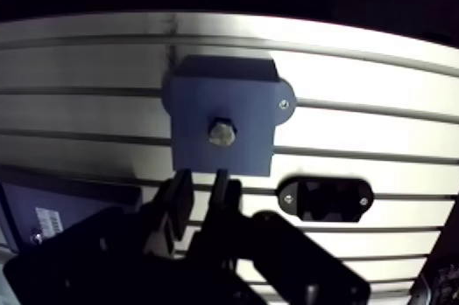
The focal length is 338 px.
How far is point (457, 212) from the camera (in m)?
1.63
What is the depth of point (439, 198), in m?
0.36
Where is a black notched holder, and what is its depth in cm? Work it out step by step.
Pixel: (324, 199)
Edge pixels: (275, 197), (373, 200)
Apparent span = √((373 − 275)² + (200 − 197)²) = 98 px
Actual span ≈ 10.4 cm
Depth = focal length × actual span ÷ apparent span = 338 × 10.4 ÷ 98 = 35.9 cm
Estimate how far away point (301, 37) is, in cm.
27.2
